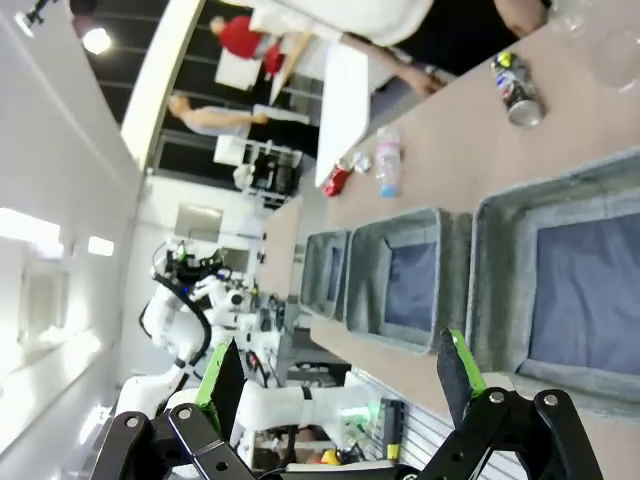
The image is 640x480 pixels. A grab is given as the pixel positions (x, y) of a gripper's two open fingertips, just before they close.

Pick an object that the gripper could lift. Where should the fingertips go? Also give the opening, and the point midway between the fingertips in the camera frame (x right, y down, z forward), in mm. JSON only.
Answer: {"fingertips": [[499, 95], [538, 76]], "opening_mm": 83, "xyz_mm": [289, -234, 437]}

